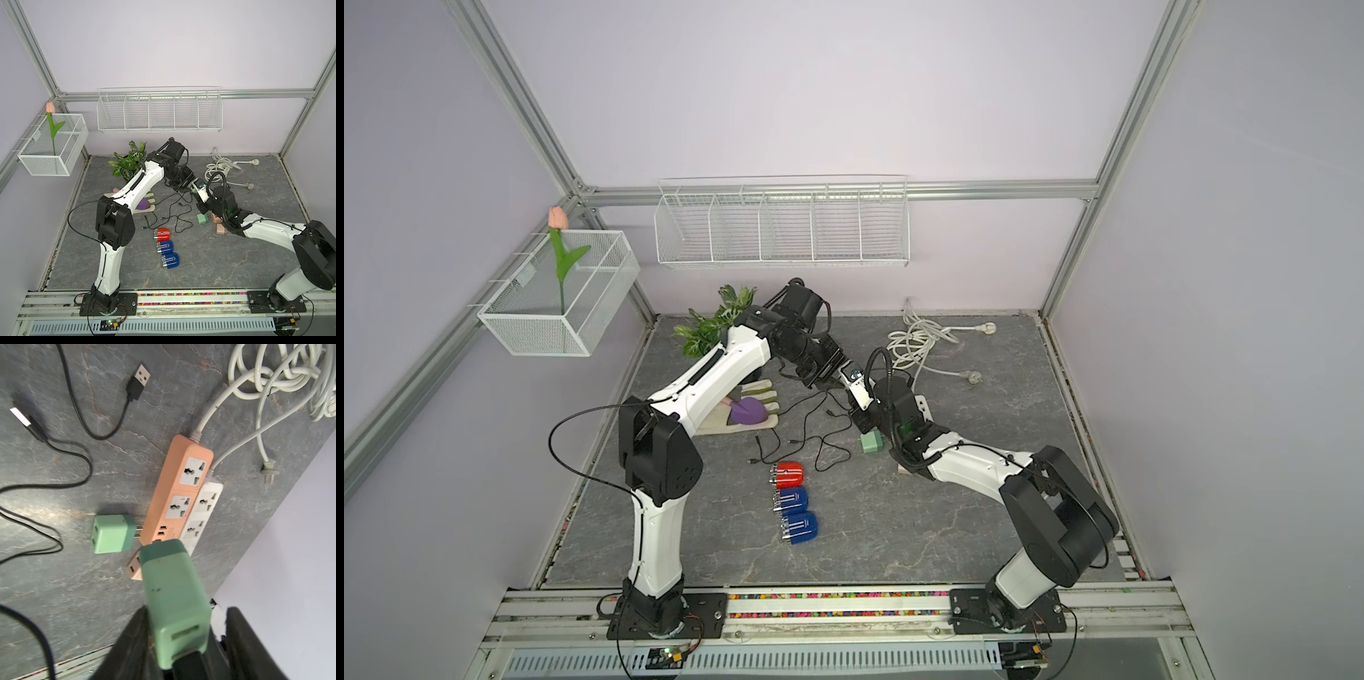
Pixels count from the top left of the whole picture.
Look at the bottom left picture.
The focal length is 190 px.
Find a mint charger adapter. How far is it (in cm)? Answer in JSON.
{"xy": [174, 584], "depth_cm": 8.0}
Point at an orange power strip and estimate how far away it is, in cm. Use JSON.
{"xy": [183, 490], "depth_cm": 24.8}
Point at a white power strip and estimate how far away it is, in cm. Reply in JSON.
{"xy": [205, 508], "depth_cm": 29.9}
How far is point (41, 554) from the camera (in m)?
0.216
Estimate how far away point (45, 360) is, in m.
0.139
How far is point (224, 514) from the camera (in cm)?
41.1
